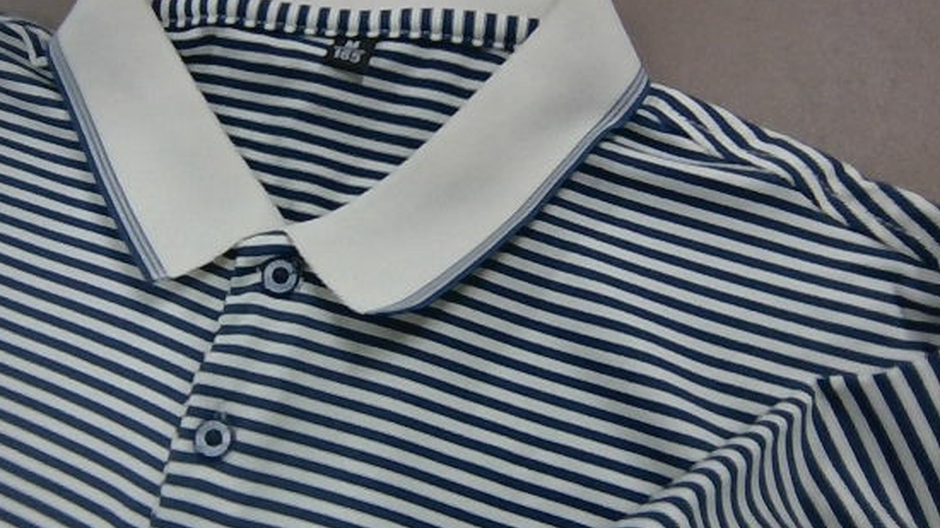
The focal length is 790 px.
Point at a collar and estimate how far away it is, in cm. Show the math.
Position in the image: (187, 199)
Edges: (75, 118), (593, 143)
Apparent span = √((593 − 75)² + (143 − 118)²) = 519 px
Real span ≈ 16.5 cm
Depth = focal length × real span ÷ apparent span = 790 × 16.5 ÷ 519 = 25.1 cm
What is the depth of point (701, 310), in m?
0.223
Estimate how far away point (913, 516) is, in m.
0.200
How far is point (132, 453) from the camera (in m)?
0.228
